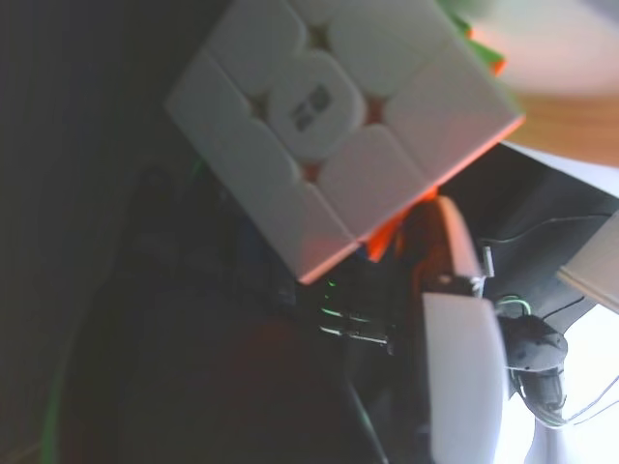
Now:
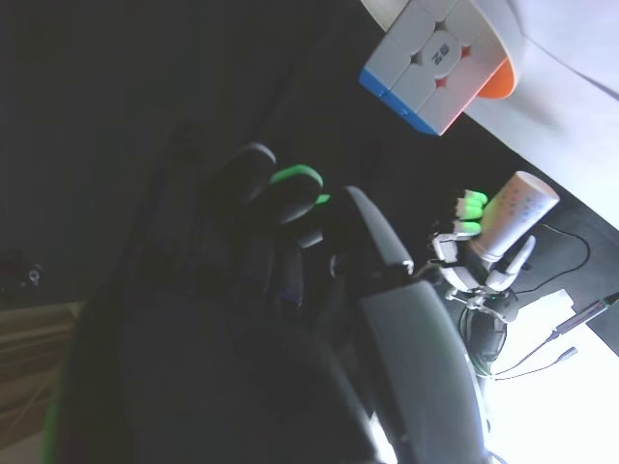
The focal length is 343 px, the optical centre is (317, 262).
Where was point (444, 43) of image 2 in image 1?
moved
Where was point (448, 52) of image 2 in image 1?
moved
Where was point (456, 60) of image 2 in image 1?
moved
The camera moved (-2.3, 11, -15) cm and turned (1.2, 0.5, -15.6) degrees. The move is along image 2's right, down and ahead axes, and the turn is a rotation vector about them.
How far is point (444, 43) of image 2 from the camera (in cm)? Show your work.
Match in image 1: it moved, so can't triangulate
Estimated depth ≈ 20.8 cm
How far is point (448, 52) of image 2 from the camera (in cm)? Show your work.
Match in image 1: it moved, so can't triangulate
Estimated depth ≈ 21.0 cm
